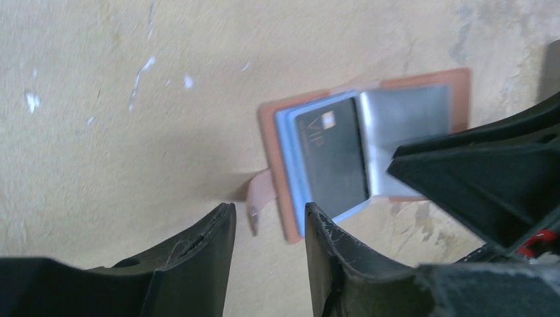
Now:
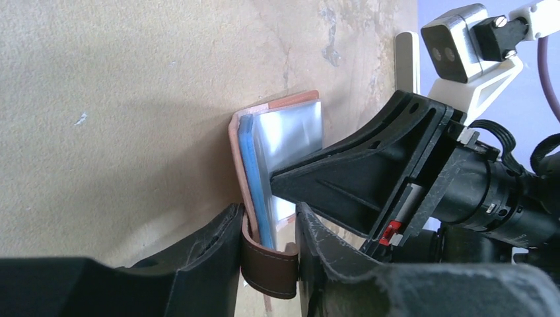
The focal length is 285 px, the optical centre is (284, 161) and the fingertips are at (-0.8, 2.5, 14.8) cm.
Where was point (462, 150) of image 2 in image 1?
out of view
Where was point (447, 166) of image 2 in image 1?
out of view
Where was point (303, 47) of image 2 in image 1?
[429, 41]
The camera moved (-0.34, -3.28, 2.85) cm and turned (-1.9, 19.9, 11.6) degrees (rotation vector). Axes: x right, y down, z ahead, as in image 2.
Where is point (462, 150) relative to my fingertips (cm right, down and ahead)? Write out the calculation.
Same point in image 1: out of view, so can't triangulate
Estimated depth: about 16.7 cm
Right of the camera: about 10.6 cm
Down from the camera: about -0.6 cm
From the fingertips = (right, down, depth) - fingertips = (10.6, -0.6, 16.7) - (-0.8, 2.5, 14.8) = (11.4, -3.1, 1.9) cm
If I closed now, would that point be between the fingertips? no
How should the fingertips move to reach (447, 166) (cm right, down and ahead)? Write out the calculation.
Same point in image 1: out of view, so can't triangulate
Estimated depth: about 17.0 cm
Right of the camera = (x - centre x) * depth / focal length = (447 - 284) * 17.0 / 285 = 9.7 cm
Down from the camera = (y - centre y) * depth / focal length = (166 - 161) * 17.0 / 285 = 0.3 cm
From the fingertips = (right, down, depth) - fingertips = (9.7, 0.3, 17.0) - (-0.8, 2.5, 14.8) = (10.5, -2.2, 2.2) cm
If I closed now, would that point be between the fingertips? no
